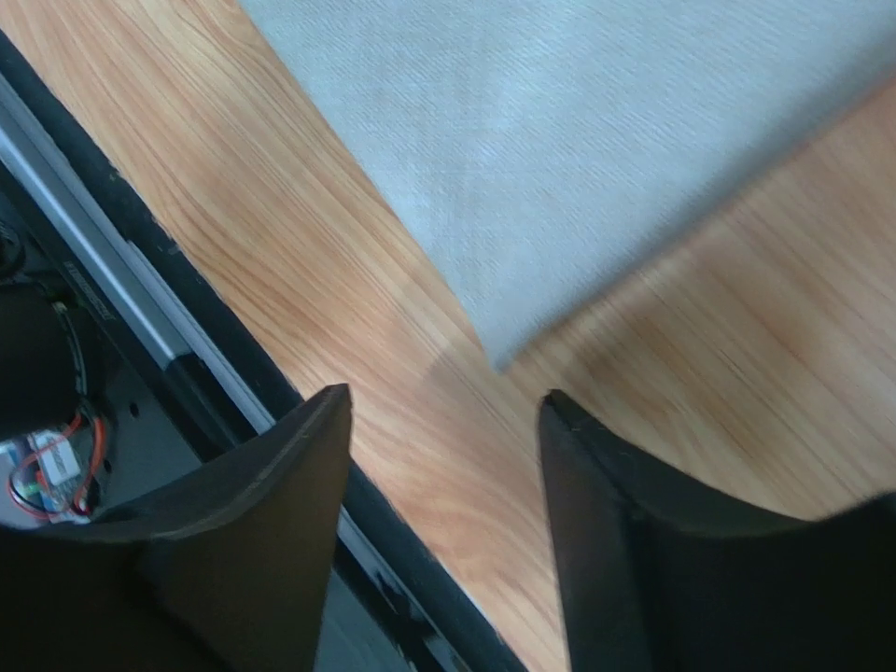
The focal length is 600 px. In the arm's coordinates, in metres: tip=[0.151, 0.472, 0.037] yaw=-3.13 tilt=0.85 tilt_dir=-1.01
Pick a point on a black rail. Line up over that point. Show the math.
Black rail: at (218, 378)
Going straight down, the gripper lands at: (479, 384)
Offset right in the image ≈ -0.118 m
Offset up in the image ≈ -0.015 m
Image right, in the arm's axes = (cos(yaw), sin(yaw)) = (cos(-3.13), sin(-3.13)) = (-1.000, -0.012)
Image up, in the arm's axes = (-sin(yaw), cos(yaw)) = (0.012, -1.000)
Move = offset right * image right + offset up * image up = -0.118 * (-1.000, -0.012) + (-0.015) * (0.012, -1.000) = (0.118, 0.016) m
Target = tip + move = (0.151, 0.472) + (0.118, 0.016) = (0.269, 0.488) m
Length of the move = sqrt(0.118^2 + 0.016^2) = 0.119 m
Lined up before moving (within 0.02 m)? 0.119 >= 0.02, so no
